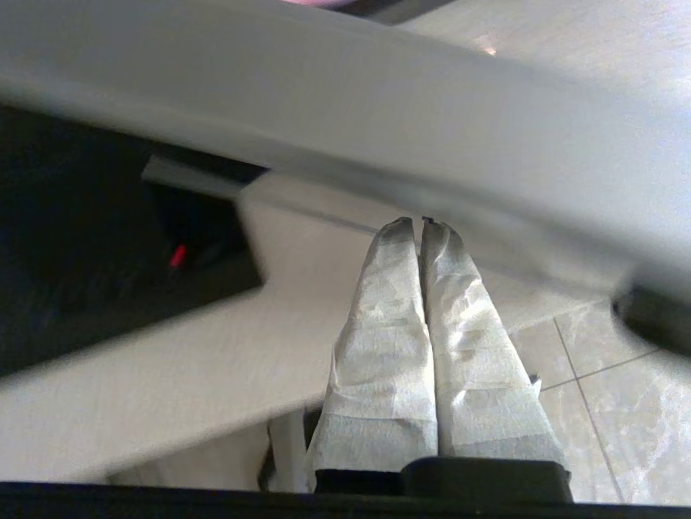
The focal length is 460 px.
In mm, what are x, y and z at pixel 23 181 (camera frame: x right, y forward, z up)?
(-257, 378, 62)

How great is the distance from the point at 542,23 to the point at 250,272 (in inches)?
11.68

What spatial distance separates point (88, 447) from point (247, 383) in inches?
5.88

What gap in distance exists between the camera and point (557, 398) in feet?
3.424

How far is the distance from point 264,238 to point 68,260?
0.161 meters

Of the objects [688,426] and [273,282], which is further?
[688,426]

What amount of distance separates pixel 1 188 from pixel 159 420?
227mm

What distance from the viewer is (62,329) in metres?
0.388

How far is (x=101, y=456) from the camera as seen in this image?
393 millimetres

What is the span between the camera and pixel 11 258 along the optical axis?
389 mm

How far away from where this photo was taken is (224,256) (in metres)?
0.372

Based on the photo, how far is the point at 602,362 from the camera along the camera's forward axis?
3.364 ft

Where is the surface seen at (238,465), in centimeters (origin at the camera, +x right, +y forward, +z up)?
(-26.6, 115.7, -51.3)

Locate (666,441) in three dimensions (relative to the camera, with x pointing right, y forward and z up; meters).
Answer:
(0.747, 1.016, -0.424)

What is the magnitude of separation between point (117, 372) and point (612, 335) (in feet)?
3.380

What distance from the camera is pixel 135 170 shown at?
14.41 inches

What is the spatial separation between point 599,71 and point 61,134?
16.49 inches

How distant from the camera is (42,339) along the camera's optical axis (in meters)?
0.392

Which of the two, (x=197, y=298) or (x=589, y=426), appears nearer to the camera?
(x=197, y=298)

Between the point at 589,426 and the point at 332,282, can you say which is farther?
the point at 589,426

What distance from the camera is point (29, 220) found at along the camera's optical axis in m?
0.382
